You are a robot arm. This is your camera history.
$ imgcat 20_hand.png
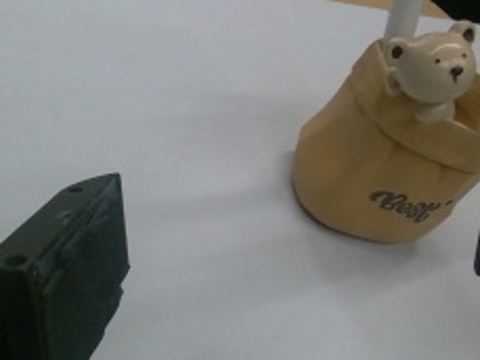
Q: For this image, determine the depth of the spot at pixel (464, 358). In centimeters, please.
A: 19.4 cm
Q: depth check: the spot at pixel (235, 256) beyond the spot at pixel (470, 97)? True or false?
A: False
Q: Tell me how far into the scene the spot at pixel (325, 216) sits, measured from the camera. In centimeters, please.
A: 21.2 cm
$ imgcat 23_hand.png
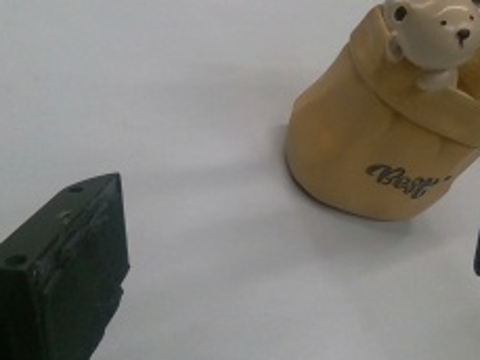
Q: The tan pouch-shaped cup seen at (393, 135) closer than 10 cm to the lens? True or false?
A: False
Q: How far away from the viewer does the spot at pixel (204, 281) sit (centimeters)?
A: 16.0 cm
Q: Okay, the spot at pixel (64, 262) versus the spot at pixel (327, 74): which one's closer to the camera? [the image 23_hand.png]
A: The spot at pixel (64, 262)
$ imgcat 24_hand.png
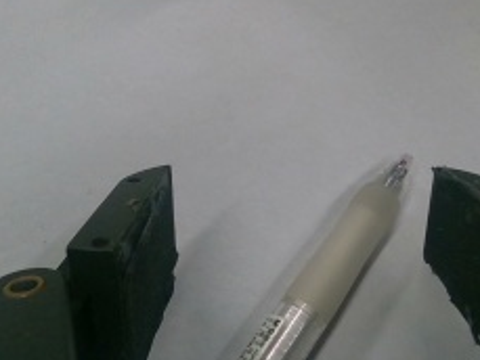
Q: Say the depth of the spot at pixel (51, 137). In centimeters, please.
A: 13.3 cm
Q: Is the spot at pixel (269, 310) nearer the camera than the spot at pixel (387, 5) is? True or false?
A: True
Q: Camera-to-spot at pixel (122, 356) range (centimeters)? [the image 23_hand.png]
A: 13.3 cm
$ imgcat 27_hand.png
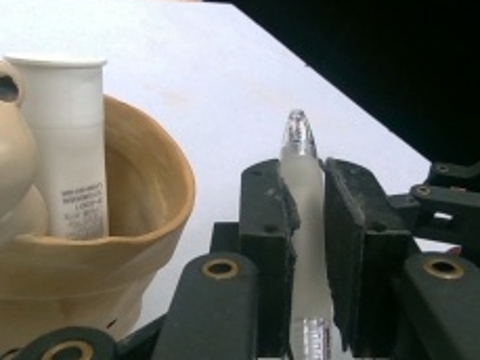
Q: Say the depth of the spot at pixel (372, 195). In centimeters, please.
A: 8.5 cm
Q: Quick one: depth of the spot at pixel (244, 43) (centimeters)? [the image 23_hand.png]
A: 28.8 cm
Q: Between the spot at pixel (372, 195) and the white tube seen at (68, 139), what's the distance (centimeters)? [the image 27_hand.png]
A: 8.4 cm
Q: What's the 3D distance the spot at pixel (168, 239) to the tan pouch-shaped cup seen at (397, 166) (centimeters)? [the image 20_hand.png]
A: 9.8 cm
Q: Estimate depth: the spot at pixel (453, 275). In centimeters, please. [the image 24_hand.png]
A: 8.3 cm
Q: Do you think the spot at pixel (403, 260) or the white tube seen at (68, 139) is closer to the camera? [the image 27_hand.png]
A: The spot at pixel (403, 260)
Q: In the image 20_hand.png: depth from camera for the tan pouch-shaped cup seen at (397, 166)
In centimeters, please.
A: 18.7 cm
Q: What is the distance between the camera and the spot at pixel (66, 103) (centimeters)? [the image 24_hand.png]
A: 14.0 cm
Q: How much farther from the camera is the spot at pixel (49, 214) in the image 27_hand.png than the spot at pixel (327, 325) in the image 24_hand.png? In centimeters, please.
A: 2.7 cm
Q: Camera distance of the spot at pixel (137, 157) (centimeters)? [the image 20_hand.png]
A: 20.7 cm
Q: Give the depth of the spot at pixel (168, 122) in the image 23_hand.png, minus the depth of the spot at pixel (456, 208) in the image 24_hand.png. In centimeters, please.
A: 12.8 cm
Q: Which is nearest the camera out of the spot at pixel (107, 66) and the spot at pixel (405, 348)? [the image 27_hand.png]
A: The spot at pixel (405, 348)
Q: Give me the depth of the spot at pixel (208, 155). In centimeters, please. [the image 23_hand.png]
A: 20.5 cm
